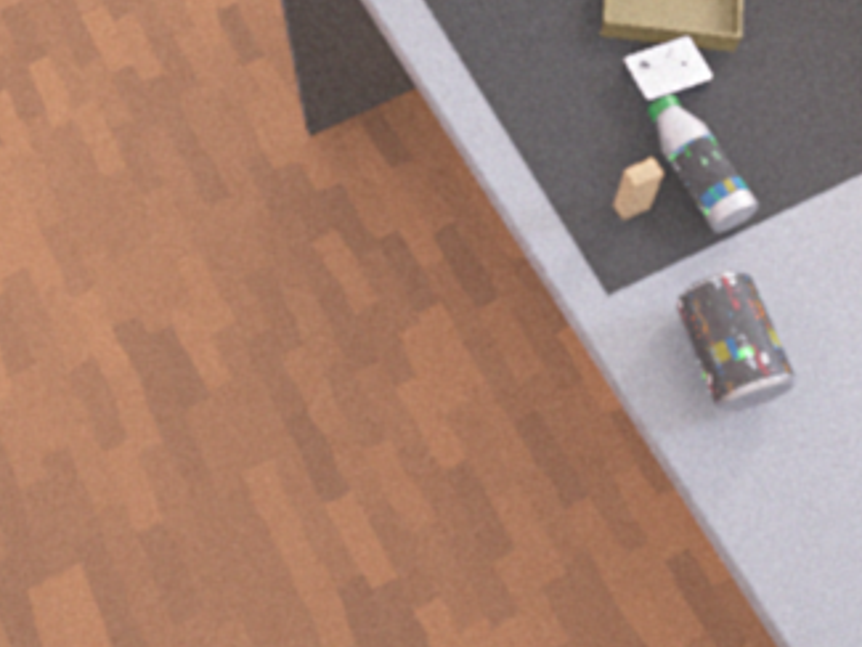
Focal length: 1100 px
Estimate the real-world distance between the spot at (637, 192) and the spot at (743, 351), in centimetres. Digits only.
18.4

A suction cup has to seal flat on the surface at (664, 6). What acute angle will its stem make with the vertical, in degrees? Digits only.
0

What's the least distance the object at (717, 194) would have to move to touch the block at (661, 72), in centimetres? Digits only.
0.9

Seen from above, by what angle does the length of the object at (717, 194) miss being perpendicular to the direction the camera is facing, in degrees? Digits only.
65

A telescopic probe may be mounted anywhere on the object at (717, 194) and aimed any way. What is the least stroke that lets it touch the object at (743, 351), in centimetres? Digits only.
6.3

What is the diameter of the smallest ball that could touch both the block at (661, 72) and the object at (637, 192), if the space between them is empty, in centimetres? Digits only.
9.7

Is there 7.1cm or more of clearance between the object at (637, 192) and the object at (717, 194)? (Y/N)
N

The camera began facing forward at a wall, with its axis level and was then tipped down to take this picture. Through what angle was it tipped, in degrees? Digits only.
69

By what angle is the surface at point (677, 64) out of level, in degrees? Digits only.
3

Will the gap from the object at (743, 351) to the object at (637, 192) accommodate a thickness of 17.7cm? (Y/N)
N

